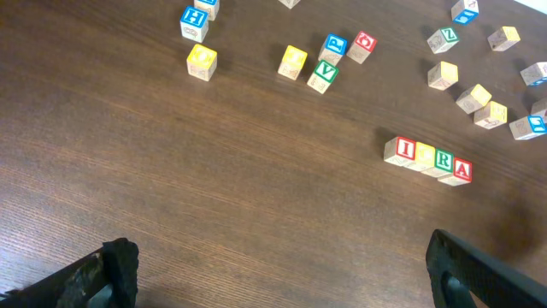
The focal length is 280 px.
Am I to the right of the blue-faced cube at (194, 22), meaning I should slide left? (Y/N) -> Y.
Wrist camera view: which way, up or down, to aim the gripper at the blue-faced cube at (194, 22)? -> Up.
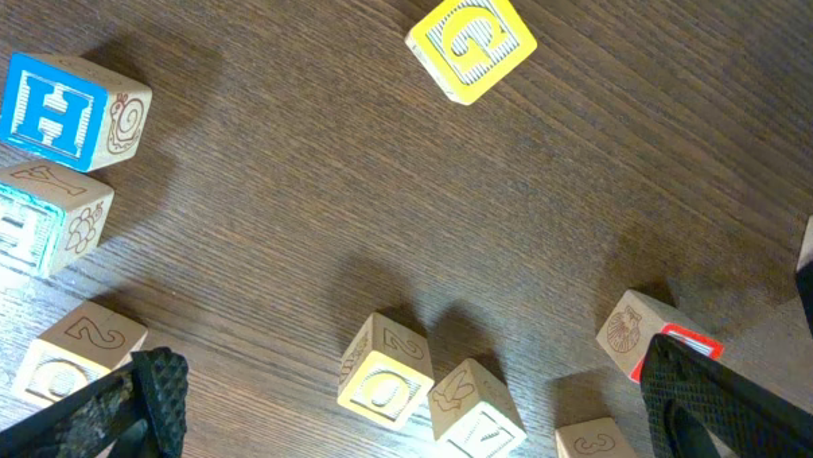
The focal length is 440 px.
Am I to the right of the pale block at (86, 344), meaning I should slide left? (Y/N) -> Y.
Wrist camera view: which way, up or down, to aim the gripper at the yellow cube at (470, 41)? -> Up.
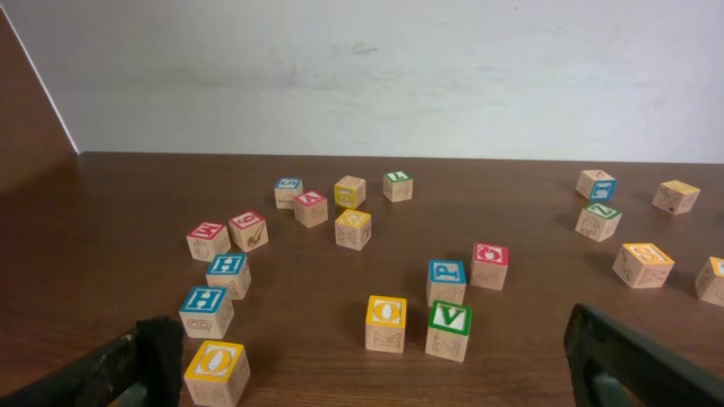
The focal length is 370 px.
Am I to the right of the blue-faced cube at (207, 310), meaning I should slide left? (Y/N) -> Y.
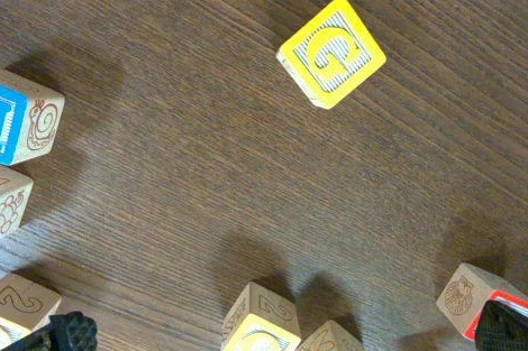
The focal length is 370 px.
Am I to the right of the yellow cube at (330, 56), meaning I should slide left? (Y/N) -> N.
